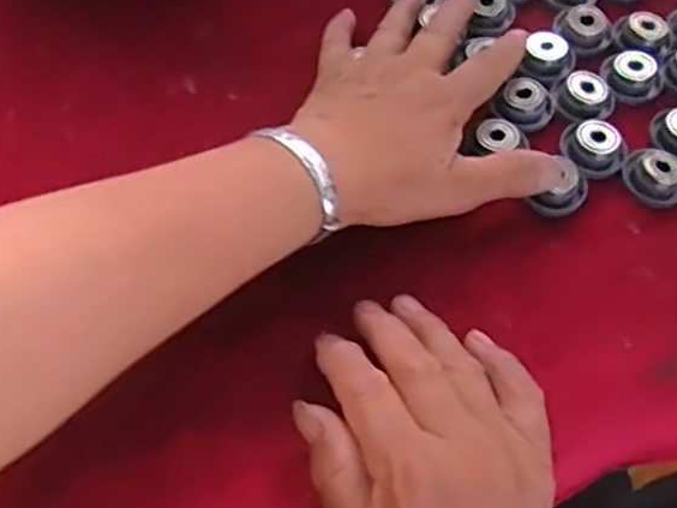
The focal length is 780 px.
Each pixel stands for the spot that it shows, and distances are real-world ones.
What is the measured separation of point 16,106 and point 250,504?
9.70 inches

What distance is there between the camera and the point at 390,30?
407 millimetres

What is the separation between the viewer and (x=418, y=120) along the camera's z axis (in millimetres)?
358

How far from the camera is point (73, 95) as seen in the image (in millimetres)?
421

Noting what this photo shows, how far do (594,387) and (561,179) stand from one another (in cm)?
10.3

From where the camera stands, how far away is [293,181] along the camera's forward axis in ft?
1.015

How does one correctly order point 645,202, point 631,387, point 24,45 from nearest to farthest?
point 631,387 < point 645,202 < point 24,45

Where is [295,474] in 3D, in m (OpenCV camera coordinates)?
(-0.016, 0.086, 0.304)

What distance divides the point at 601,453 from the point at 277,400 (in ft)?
0.502

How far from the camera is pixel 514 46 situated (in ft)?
1.312

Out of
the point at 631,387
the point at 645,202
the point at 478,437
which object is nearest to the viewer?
the point at 478,437

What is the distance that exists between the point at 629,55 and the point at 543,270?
0.146 m

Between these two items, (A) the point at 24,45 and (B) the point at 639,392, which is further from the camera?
(A) the point at 24,45

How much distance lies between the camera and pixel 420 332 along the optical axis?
32.6cm

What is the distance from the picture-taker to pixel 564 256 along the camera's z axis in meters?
0.370

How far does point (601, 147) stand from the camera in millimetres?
392

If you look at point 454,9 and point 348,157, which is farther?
point 454,9

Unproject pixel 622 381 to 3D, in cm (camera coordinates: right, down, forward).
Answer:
(12.4, 5.6, 33.5)

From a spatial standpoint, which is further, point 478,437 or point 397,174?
point 397,174

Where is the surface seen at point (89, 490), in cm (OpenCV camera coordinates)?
(-9.4, 8.9, 29.9)

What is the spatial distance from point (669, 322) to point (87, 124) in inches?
12.04

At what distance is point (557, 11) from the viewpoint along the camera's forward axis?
45.7 cm

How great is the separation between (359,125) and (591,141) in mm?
126
